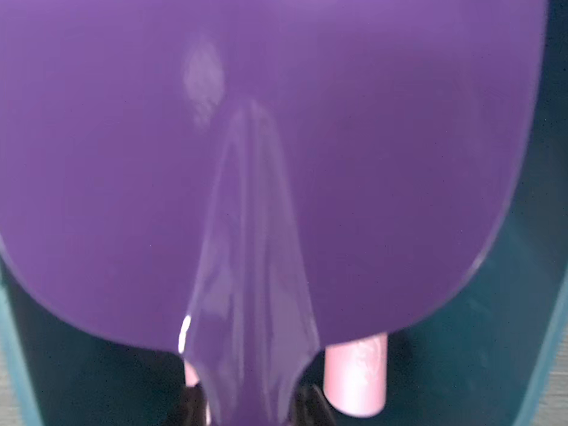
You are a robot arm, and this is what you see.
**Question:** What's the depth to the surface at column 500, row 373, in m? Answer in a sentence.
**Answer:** The surface at column 500, row 373 is at a depth of 0.151 m.

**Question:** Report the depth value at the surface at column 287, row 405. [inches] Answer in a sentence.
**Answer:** The camera sees the surface at column 287, row 405 at a depth of 3.2 in.

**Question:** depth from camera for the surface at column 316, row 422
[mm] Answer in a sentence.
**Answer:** The range from the camera to the surface at column 316, row 422 is 82 mm.

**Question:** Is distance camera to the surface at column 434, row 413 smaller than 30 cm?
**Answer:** Yes

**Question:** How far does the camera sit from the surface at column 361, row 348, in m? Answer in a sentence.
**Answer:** In this image, the depth of the surface at column 361, row 348 is roughly 0.163 m.

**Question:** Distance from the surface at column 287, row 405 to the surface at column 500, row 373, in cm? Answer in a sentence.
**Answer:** The distance of the surface at column 500, row 373 from the surface at column 287, row 405 is about 10.4 cm.

